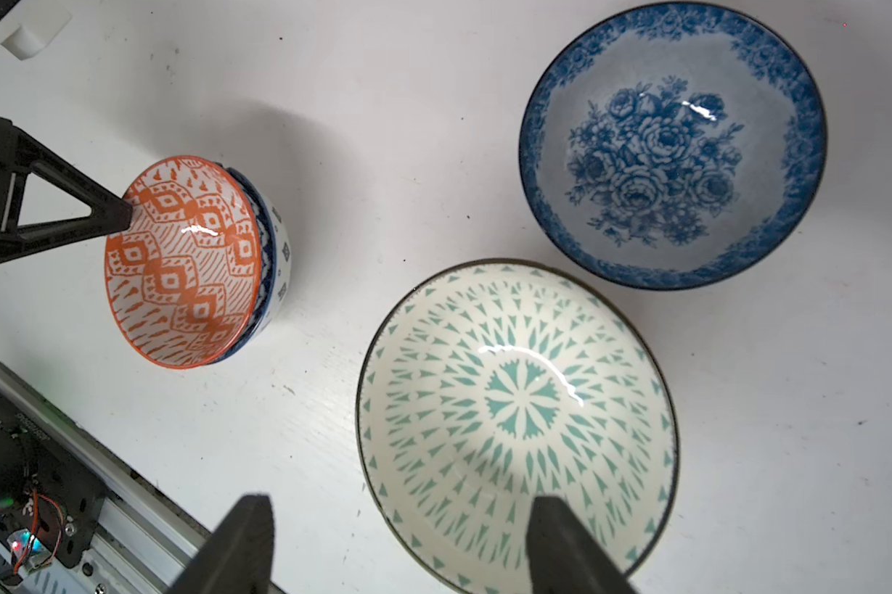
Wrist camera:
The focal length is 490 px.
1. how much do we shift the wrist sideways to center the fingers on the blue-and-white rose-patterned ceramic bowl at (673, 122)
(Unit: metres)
right 0.142
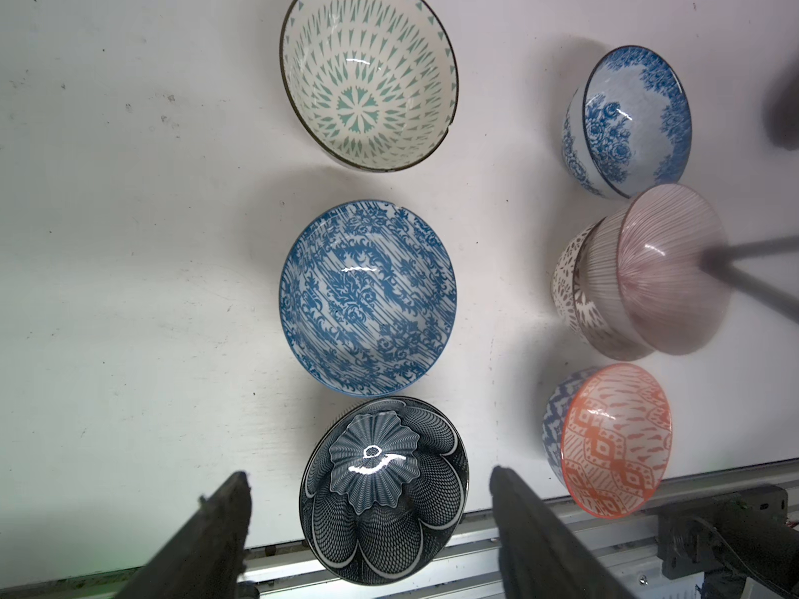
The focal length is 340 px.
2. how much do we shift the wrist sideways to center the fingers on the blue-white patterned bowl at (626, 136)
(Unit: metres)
right 0.239
